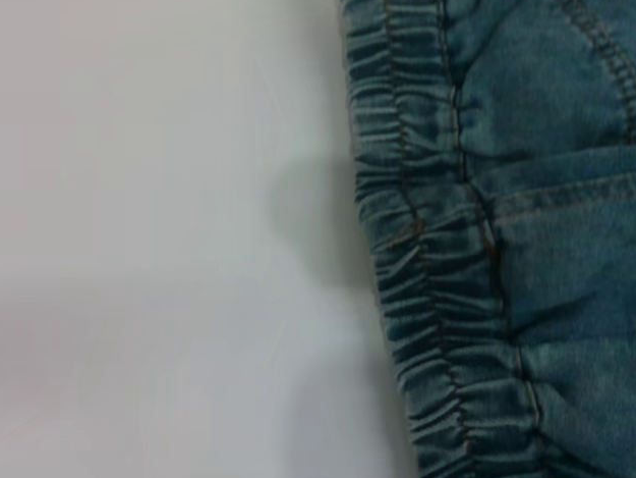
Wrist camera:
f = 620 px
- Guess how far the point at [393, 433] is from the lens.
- ~22.3 centimeters.
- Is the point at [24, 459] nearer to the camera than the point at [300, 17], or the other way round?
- The point at [24, 459].
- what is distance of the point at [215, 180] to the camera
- ~26.0 centimeters.
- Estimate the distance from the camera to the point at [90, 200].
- ~26.1 centimeters.
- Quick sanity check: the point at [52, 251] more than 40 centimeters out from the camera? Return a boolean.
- False
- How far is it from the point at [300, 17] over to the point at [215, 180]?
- ~8.8 centimeters.
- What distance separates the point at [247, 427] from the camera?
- ~22.7 centimeters.
